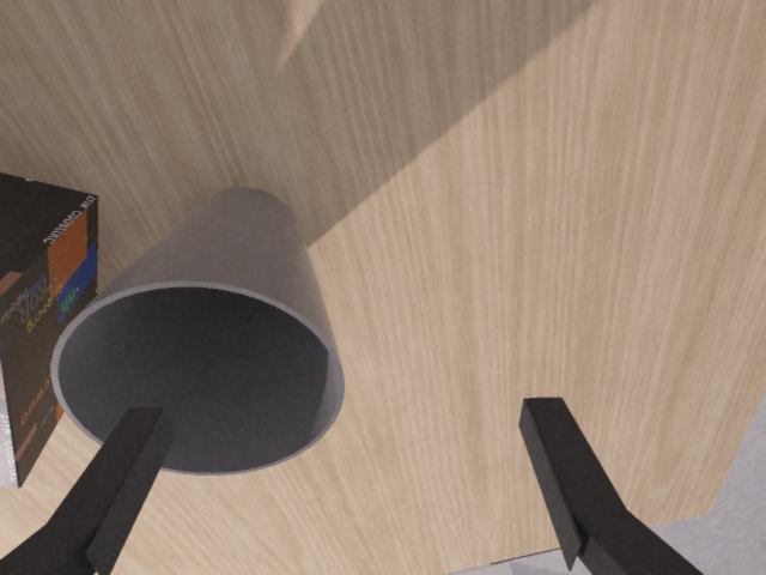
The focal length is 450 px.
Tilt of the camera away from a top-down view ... 36°
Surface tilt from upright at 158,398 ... 8°
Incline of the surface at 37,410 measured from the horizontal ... 90°
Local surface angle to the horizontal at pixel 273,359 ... 81°
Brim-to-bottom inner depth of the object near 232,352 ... 102 mm
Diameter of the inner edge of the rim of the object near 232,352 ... 82 mm
